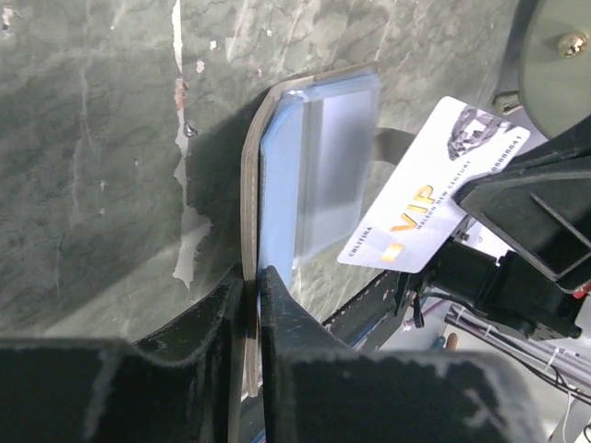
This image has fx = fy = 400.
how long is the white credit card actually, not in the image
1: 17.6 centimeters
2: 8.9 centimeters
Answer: 2: 8.9 centimeters
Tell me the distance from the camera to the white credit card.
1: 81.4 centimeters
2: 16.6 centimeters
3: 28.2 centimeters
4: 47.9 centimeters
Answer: 2: 16.6 centimeters
